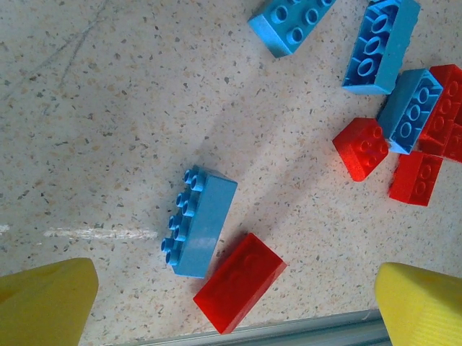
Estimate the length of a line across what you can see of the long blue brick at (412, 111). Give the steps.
True span: about 3.8 cm
Opposite edges: (388, 99), (427, 119)
Apparent span = sqrt((427 - 388)^2 + (119 - 99)^2) = 44 px
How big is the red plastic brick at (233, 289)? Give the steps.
True span: about 6.3 cm
Opposite edges: (208, 319), (269, 248)
Apparent span = sqrt((269 - 208)^2 + (319 - 248)^2) = 94 px
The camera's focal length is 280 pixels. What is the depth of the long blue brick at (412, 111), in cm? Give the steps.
Depth = focal length * true span / apparent span = 280 * 3.8 / 44 = 24.2 cm
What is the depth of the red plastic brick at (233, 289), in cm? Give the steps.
Depth = focal length * true span / apparent span = 280 * 6.3 / 94 = 18.8 cm
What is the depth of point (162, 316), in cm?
20.4
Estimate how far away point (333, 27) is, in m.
0.21
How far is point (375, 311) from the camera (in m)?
0.31
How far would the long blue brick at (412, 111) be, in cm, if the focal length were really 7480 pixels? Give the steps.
Depth = focal length * true span / apparent span = 7480 * 3.8 / 44 = 646.0 cm
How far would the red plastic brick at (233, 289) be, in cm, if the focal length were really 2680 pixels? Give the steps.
Depth = focal length * true span / apparent span = 2680 * 6.3 / 94 = 179.6 cm
